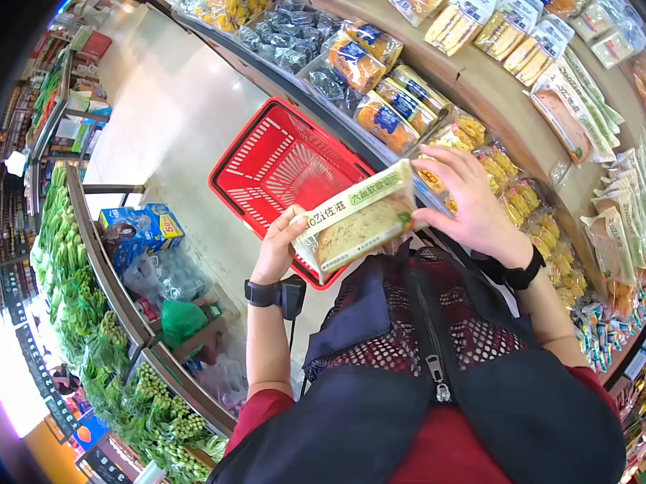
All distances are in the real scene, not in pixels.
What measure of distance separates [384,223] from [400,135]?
217mm

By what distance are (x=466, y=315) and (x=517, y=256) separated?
9.4cm

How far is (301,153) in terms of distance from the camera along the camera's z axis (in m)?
0.870

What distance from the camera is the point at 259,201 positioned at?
797 millimetres

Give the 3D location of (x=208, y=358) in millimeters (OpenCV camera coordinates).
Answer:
(-760, 724, 1346)

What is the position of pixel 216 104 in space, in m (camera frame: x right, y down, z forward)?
(-0.792, -0.978, 1.468)

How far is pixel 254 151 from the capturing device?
73.2 cm

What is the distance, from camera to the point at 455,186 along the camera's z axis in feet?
0.756

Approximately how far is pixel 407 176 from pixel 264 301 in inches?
11.00

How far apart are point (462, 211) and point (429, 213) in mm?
39

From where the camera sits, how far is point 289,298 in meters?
0.361

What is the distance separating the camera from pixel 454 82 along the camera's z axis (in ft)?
1.151

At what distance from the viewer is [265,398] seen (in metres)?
0.264

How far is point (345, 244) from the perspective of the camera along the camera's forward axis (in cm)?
33.9

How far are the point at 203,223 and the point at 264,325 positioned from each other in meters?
1.534

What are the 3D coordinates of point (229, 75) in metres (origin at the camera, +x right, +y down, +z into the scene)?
(-0.717, -1.195, 1.402)

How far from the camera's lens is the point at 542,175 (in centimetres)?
31.2

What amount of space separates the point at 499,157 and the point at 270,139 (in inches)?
25.98
